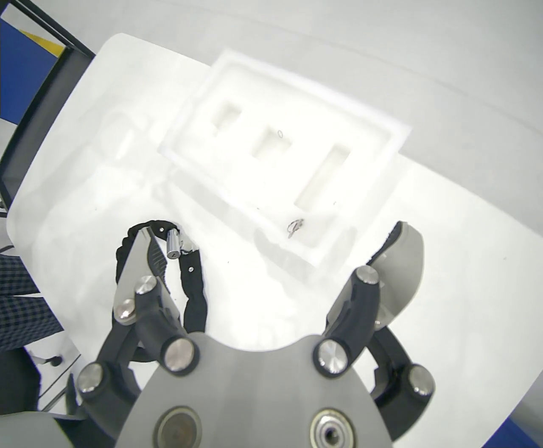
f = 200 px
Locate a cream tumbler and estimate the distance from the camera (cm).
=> Not in the image
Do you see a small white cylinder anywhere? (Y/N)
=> N
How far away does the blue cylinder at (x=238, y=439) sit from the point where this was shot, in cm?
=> Not found
